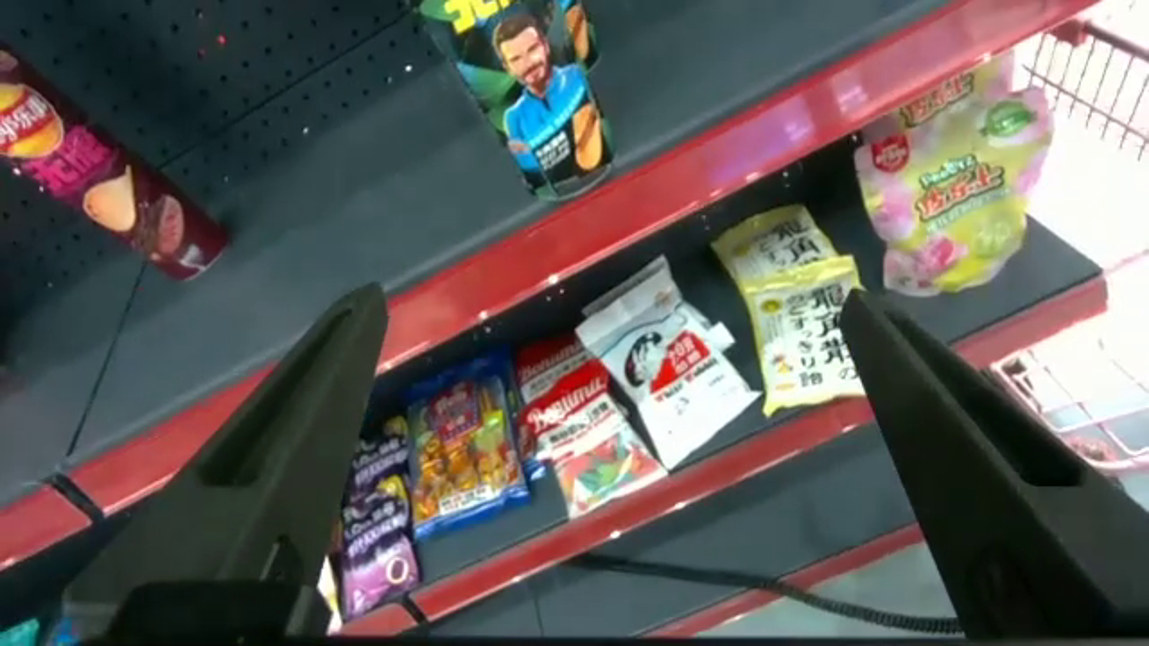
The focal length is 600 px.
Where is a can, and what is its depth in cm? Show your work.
Pixel: (58, 151)
Edge pixels: (66, 203), (115, 143)
Apparent size = √((115 - 66)² + (203 - 143)²) = 77 px
Actual size ≈ 5.9 cm
Depth = focal length · actual size / apparent size = 600 · 5.9 / 77 = 46.0 cm
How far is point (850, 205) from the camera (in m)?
0.778
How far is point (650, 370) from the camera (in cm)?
72.0
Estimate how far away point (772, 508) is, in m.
1.003
